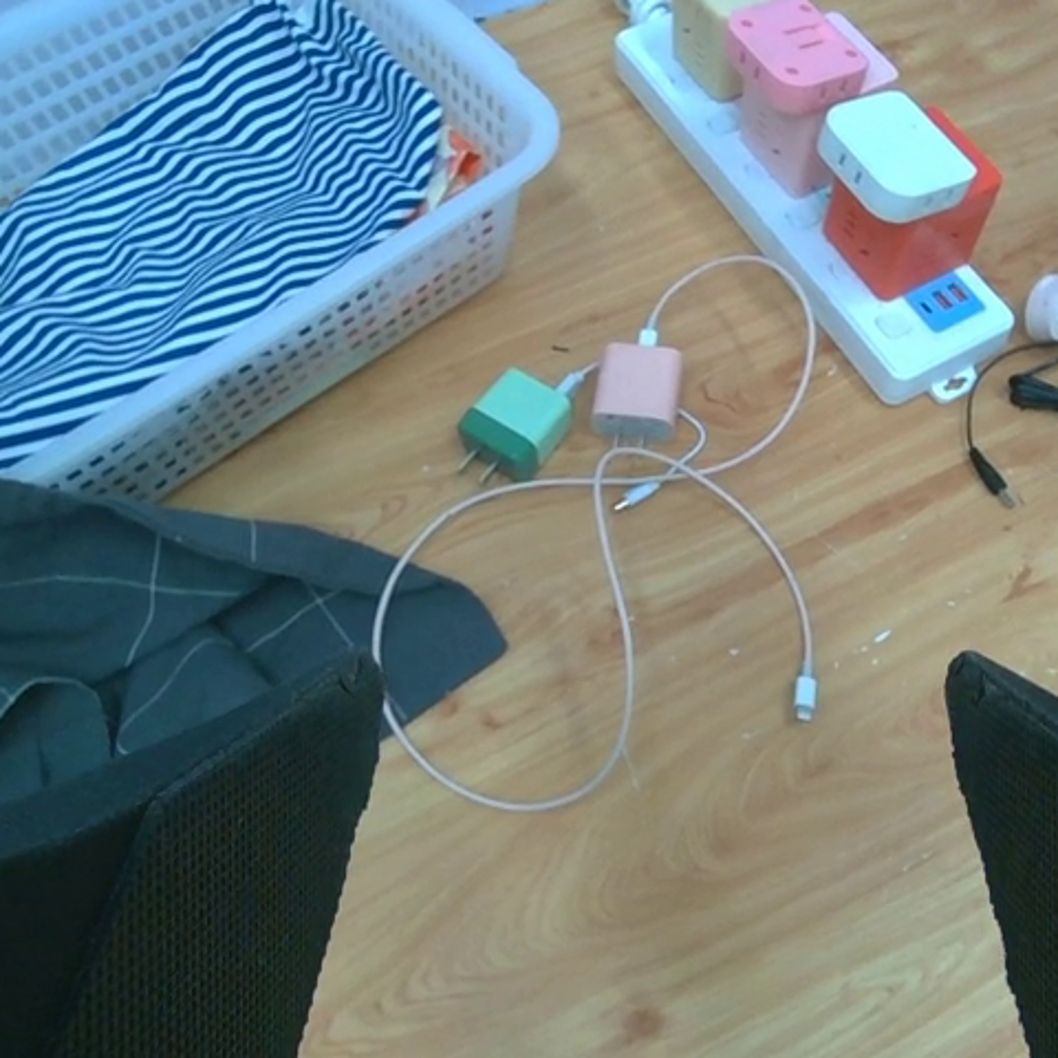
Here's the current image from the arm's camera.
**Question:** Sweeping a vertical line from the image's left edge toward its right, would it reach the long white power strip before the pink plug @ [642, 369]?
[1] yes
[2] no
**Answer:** 2

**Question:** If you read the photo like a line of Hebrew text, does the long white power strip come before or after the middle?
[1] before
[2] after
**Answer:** 1

